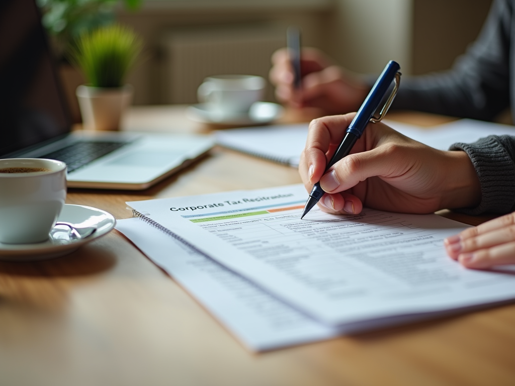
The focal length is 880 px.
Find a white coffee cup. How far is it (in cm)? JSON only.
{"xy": [231, 93], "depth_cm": 134.7}
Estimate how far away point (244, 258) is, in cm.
73.4
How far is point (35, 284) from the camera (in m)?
0.719
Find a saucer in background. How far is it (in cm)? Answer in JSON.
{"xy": [236, 119], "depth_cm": 132.5}
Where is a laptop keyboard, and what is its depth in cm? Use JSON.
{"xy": [82, 153], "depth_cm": 104.6}
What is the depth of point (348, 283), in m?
0.698
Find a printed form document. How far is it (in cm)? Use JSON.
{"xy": [227, 292], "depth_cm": 69.8}
